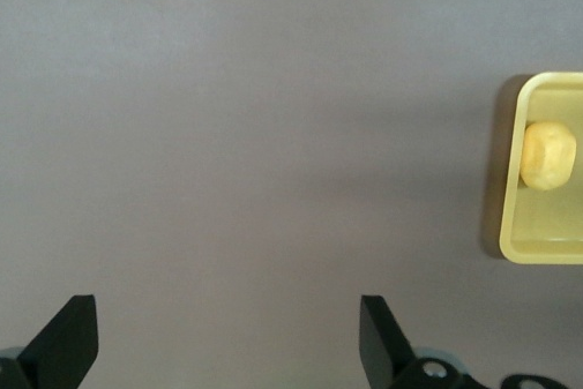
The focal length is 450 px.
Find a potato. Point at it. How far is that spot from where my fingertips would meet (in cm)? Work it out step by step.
Where the fingertips would meet: at (229, 325), depth ≈ 16.4 cm
Potato: at (547, 156), depth ≈ 54.8 cm
Forward = object depth - fingertip depth = 54.8 - 16.4 = 38.4 cm
Right of the fingertips ≈ 36.9 cm
Down from the fingertips ≈ -6.2 cm
Total distance = √(forward² + right² + down²) = √(38.4² + 36.9² + (-6.2)²) = 53.6 cm
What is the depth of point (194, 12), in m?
0.55
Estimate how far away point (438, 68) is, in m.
0.56
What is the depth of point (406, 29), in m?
0.56
